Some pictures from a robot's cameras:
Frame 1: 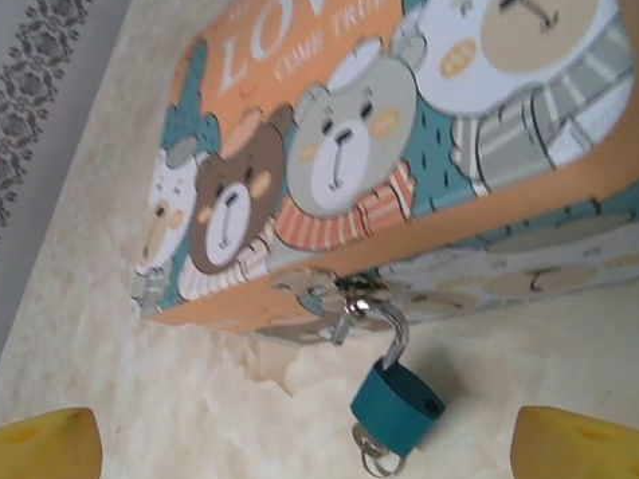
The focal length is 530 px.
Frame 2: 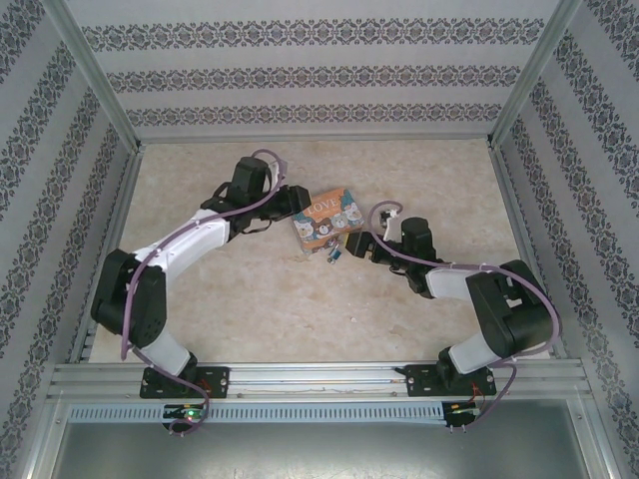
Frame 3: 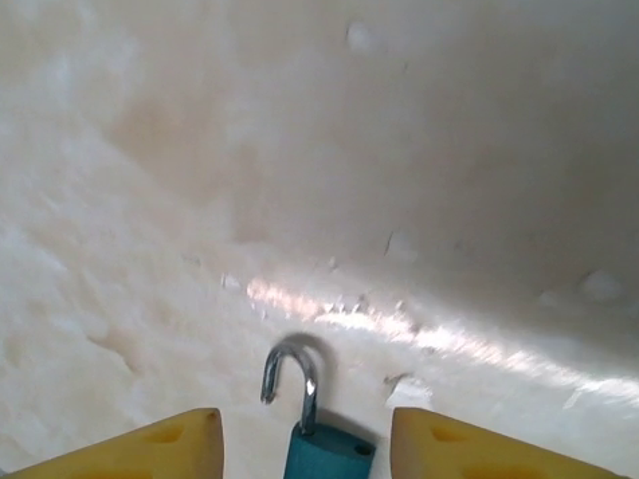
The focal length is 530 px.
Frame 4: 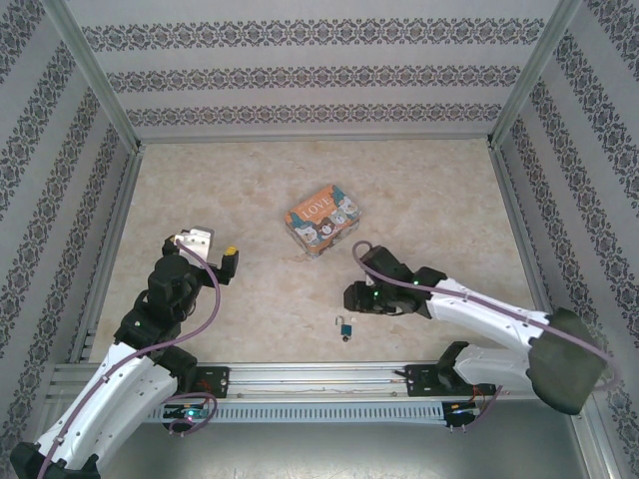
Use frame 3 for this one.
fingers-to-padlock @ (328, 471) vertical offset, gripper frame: 53 mm down.
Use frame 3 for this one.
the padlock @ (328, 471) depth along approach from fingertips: 37 mm.
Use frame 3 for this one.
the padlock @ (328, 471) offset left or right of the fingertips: 6 mm to the right.
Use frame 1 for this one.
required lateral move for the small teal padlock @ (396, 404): Right.
